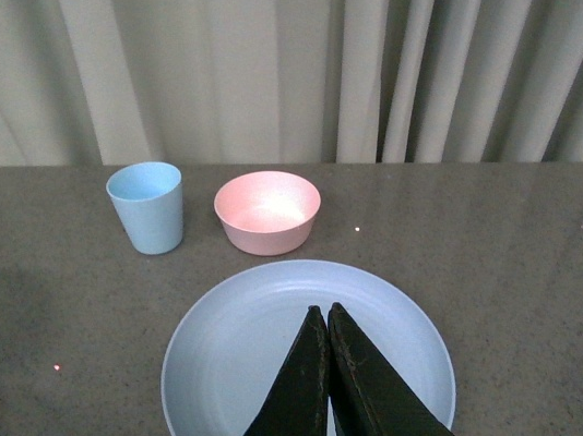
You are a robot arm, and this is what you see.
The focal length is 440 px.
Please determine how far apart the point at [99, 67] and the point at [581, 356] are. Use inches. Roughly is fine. roughly 24 inches
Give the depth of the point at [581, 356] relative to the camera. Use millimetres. roughly 372 millimetres
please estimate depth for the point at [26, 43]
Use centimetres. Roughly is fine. roughly 54 centimetres
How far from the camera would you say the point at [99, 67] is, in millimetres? roughly 549 millimetres
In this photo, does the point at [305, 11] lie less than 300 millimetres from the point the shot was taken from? nope
